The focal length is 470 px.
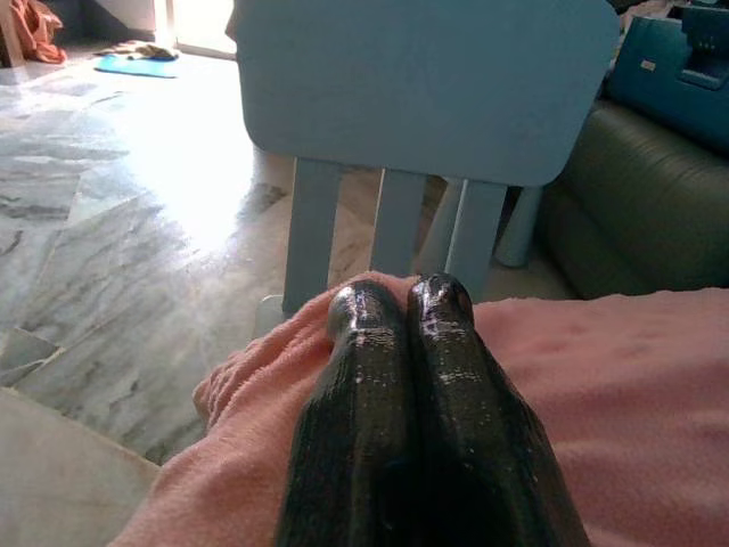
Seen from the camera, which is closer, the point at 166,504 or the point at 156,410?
the point at 166,504

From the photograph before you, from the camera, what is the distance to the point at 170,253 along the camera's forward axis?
41.98 inches

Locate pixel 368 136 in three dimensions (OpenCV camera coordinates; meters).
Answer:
(-0.002, -0.131, 0.453)

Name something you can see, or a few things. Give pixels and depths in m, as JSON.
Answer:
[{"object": "pink fabric", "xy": [638, 388], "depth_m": 0.111}]

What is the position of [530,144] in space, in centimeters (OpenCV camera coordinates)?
(16.5, -13.0, 47.9)

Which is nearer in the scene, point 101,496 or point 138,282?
point 101,496

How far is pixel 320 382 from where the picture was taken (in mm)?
70

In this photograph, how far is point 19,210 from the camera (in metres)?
1.111

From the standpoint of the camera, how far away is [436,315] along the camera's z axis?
8.0cm

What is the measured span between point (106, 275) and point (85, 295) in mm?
72

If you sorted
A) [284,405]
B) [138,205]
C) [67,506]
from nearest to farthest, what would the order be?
[284,405] → [67,506] → [138,205]

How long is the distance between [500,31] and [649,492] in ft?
1.446

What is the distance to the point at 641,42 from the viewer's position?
3.426ft

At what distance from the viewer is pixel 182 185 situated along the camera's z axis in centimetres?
134.4

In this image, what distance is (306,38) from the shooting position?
0.413 m

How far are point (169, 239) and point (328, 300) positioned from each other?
109.8cm

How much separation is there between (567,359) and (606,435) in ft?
0.102

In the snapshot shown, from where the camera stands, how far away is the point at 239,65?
420mm
